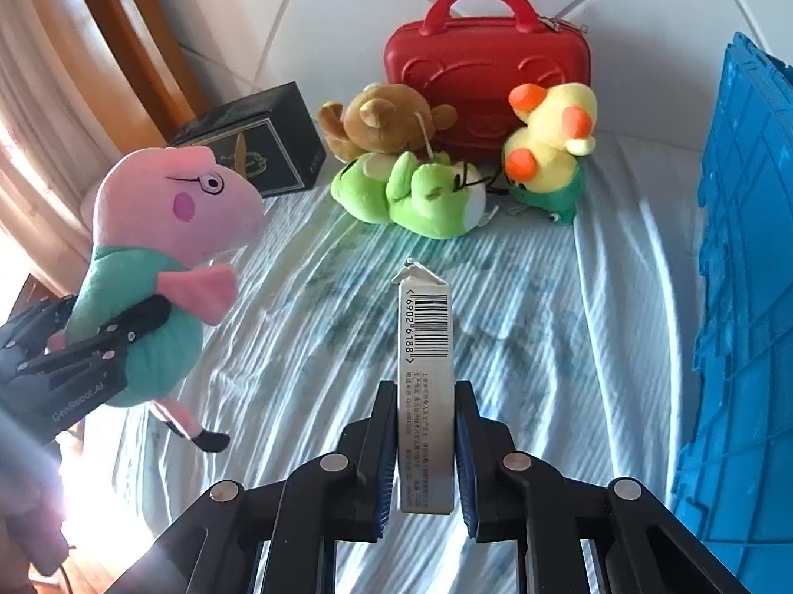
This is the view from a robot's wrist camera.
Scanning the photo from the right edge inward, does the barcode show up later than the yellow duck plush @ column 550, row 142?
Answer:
yes
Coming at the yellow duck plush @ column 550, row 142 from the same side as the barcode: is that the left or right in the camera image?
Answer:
left
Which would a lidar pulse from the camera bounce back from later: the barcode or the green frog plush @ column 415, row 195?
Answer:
the green frog plush
